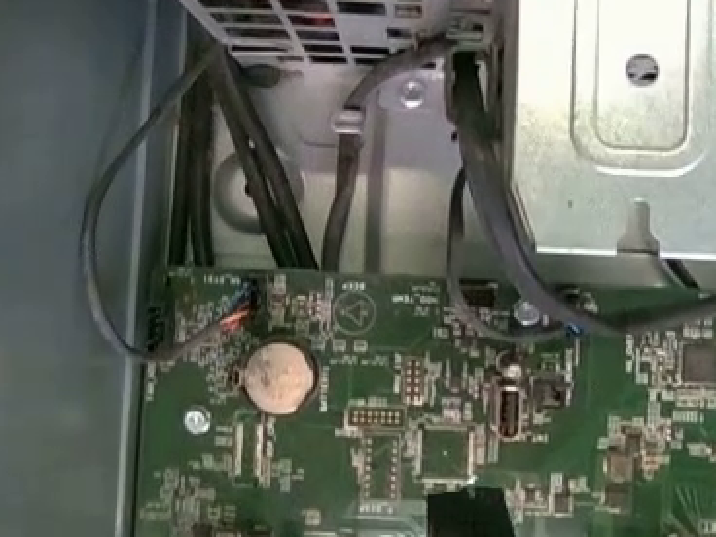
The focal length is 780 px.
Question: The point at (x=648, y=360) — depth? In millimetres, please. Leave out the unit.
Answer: 223

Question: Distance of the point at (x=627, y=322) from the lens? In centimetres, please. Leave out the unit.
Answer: 20.8

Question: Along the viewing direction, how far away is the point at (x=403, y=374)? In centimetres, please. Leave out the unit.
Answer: 22.8

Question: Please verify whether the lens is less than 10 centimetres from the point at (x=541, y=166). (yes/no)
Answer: no

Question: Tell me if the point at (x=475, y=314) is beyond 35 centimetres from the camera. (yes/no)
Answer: no

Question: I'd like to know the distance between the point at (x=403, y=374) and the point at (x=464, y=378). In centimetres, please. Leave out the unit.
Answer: 1.8

